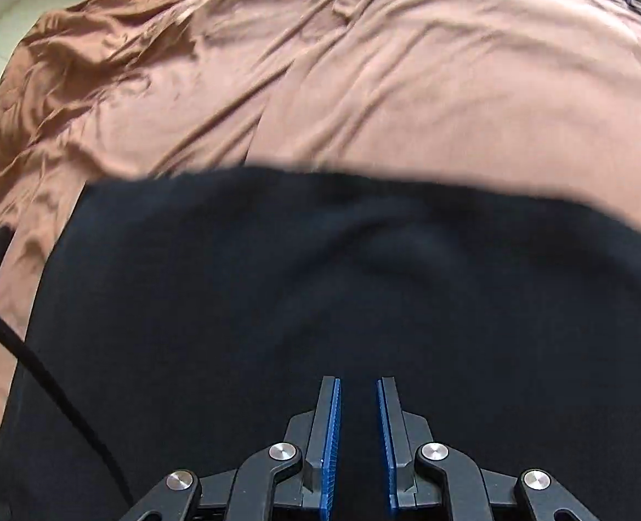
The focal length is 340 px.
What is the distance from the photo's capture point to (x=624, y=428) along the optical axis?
0.107 metres

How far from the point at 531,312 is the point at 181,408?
0.192 m

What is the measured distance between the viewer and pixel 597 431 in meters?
0.112

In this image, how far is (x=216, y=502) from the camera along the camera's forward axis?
0.060 meters

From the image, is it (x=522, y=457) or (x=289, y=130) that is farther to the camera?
(x=289, y=130)

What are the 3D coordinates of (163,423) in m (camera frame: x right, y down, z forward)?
(-0.091, 0.087, 0.166)

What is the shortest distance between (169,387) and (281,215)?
12.1 cm

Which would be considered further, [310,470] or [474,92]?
[474,92]

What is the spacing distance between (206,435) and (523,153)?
0.275m

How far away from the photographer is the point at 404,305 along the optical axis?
17.0 centimetres

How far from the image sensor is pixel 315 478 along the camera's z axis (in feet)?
0.222

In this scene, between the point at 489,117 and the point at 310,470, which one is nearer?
the point at 310,470

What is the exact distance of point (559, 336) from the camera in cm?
14.2

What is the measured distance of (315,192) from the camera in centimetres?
21.9

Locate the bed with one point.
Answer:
(417, 85)

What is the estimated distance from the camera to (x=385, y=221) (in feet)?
0.655

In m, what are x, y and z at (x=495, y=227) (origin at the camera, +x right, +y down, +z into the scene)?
(0.101, -0.021, 0.185)

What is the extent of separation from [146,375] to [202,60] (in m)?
0.399
